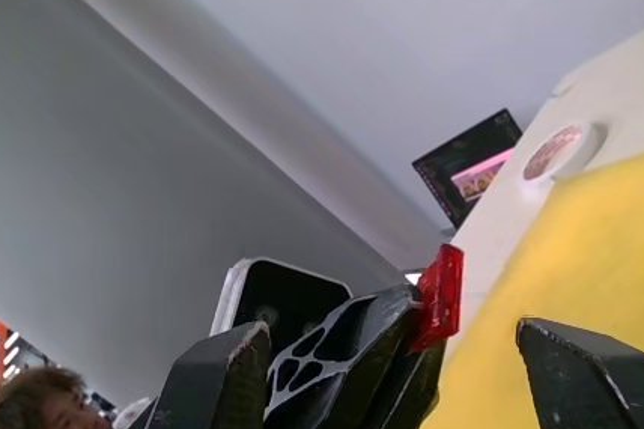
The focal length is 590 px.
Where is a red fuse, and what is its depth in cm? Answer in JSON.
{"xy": [440, 283], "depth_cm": 10.7}
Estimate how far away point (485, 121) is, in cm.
100.1
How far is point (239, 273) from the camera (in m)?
0.205
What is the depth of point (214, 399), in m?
0.070
